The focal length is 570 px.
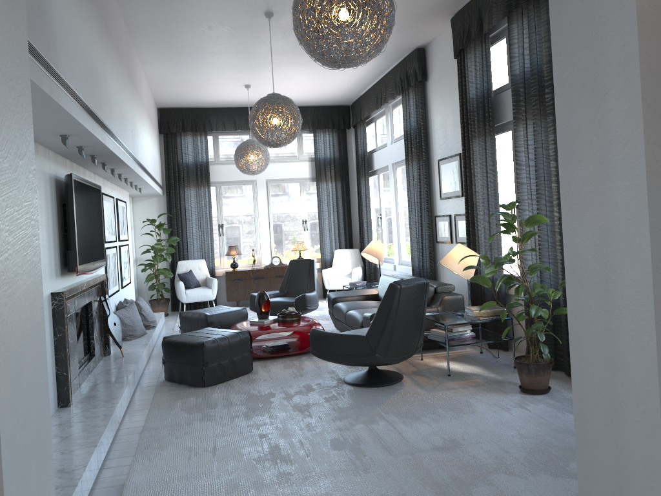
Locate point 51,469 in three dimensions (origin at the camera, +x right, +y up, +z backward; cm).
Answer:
(-59, -52, -121)

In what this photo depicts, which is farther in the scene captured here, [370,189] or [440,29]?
[370,189]

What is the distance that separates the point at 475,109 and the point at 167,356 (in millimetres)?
3606

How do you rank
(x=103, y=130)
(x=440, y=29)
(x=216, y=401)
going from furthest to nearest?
1. (x=440, y=29)
2. (x=216, y=401)
3. (x=103, y=130)

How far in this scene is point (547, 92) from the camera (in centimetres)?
436

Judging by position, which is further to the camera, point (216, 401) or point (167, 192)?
point (167, 192)

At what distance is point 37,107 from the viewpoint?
2.70 m

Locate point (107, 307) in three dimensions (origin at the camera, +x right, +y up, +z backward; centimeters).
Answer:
(-210, -78, -538)

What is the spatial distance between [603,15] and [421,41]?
5.56 meters

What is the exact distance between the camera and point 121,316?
6.07 meters

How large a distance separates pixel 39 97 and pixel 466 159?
4.19 m

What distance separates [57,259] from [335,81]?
205 inches

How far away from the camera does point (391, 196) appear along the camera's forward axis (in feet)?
27.6

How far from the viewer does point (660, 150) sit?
122 cm

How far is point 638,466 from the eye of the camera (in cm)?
129

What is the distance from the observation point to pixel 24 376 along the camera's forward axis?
1073 millimetres

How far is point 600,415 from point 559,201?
3140mm

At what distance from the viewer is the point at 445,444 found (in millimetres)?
3157

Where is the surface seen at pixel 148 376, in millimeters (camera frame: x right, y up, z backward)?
(-1632, -1352, -5118)

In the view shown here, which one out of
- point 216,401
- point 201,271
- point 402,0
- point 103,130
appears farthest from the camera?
point 201,271

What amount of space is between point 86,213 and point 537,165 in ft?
11.7

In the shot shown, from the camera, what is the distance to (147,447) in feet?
11.1

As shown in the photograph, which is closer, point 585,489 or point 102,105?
point 585,489
